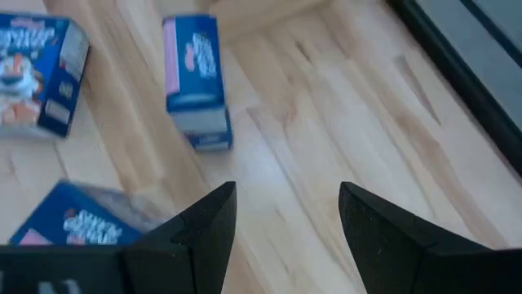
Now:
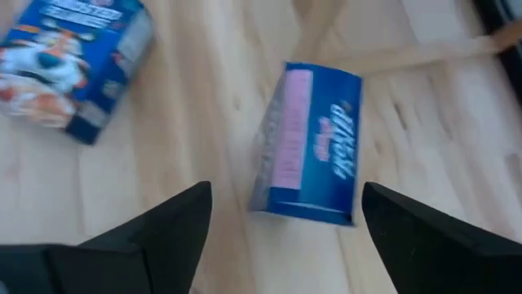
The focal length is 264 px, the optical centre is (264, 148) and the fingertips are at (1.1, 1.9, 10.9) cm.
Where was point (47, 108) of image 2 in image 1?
[20, 111]
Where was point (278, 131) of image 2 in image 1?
[165, 63]
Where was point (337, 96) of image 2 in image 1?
[196, 30]
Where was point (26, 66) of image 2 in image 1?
out of view
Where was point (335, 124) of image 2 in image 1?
[197, 46]
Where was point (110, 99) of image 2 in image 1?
[67, 97]
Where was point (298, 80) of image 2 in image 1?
[169, 29]
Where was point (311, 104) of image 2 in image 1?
[177, 39]
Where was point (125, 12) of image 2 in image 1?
[57, 30]
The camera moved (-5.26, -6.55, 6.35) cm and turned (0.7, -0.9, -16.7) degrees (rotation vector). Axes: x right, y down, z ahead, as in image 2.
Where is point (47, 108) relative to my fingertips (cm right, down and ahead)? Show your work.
In image 1: (20, 111)
Lens distortion: small
Corrected for the turn = (20, 111) rotated by (-0.7, 0.9, 16.7) degrees = (48, 48)
Shift in y = 48 - 108 = -60 px
Pixels from centre = 48 - 148 = -100 px
Depth = (focal length · move down - pixels from centre · move ahead) / shift = (264 · (-6.55) - (-100) · 6.35) / (-60) = (-1729.2 - (-635)) / (-60) = -1094.2 / (-60) = 18.2 cm
Right of the camera ≈ -15.2 cm
Down from the camera ≈ -2.8 cm
Offset = (right, down, depth) - fingertips = (-15.2, -2.8, 18.2) - (1.1, 1.9, 10.9) = (-16.3, -4.7, 7.3) cm
Would closing now pinch that exact spot? no
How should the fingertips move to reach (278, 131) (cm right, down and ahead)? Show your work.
In image 1: (165, 63)
Lens distortion: small
Corrected for the turn = (165, 63) rotated by (-0.7, 0.9, 16.7) degrees = (198, 43)
Shift in y = 43 - 131 = -88 px
Pixels from centre = 43 - 148 = -105 px
Depth = (focal length · move down - pixels from centre · move ahead) / shift = (264 · (-6.55) - (-105) · 6.35) / (-88) = (-1729.2 - (-666.75)) / (-88) = -1062.45 / (-88) = 12.1 cm
Right of the camera = (x - centre x) · depth / focal length = (278 - 264) · 12.1 / 264 = 0.6 cm
Down from the camera = (y - centre y) · depth / focal length = (131 - 148) · 12.1 / 264 = -0.8 cm
Offset = (right, down, depth) - fingertips = (0.6, -0.8, 12.1) - (1.1, 1.9, 10.9) = (-0.5, -2.7, 1.2) cm
Would closing now pinch that exact spot? no
